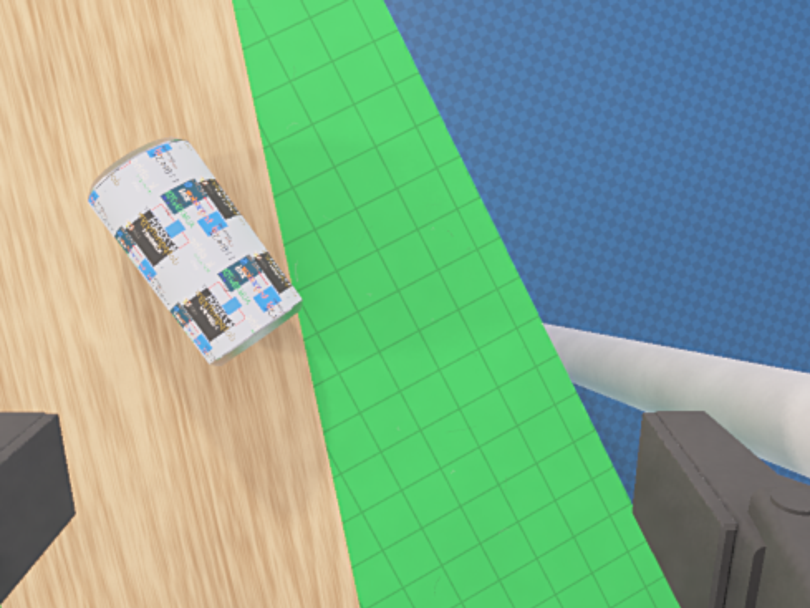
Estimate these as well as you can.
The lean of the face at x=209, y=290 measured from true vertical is 83 degrees.
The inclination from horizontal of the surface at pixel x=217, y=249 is 23 degrees.
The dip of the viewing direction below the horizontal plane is 83 degrees.
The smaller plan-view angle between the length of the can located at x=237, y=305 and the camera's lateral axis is 55 degrees.
